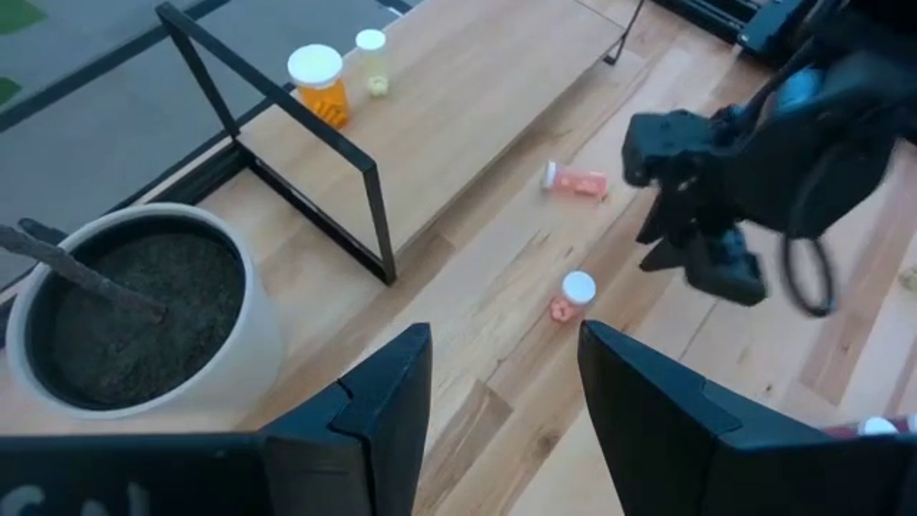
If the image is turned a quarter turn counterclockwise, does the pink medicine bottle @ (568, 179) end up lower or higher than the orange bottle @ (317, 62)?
Higher.
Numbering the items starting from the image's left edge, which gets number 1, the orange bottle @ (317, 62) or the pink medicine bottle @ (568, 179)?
The orange bottle.
